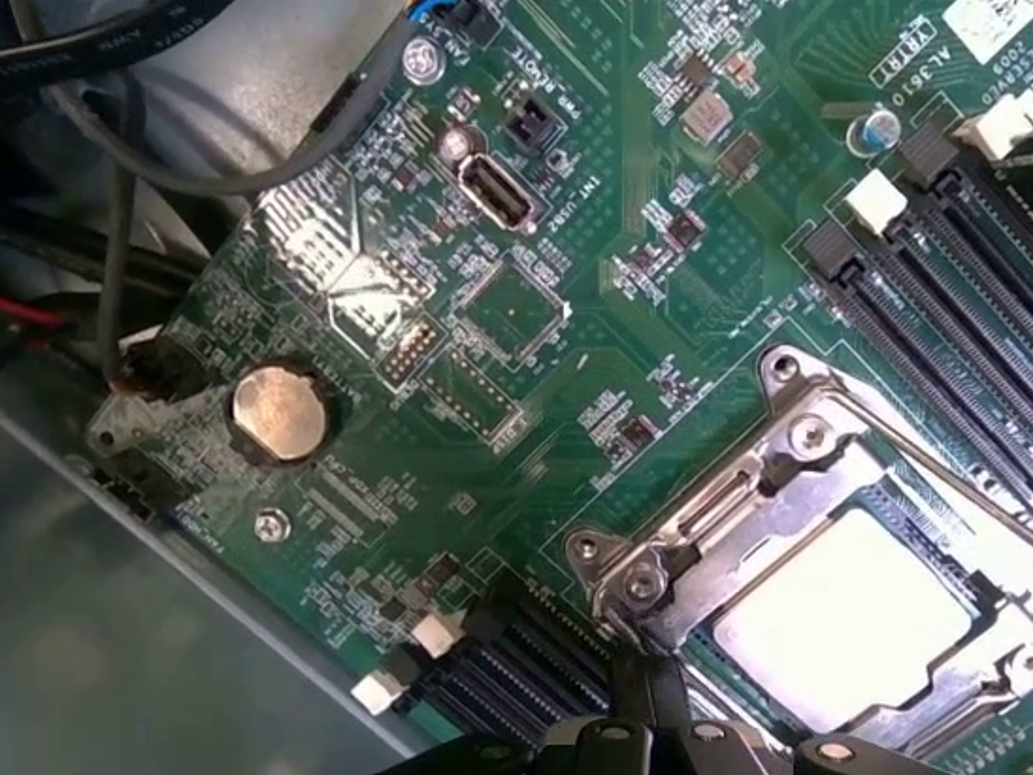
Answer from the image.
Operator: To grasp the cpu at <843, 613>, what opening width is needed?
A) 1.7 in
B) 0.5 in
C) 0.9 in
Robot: A
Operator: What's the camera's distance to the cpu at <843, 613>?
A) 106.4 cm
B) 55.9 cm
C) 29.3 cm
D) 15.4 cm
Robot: D
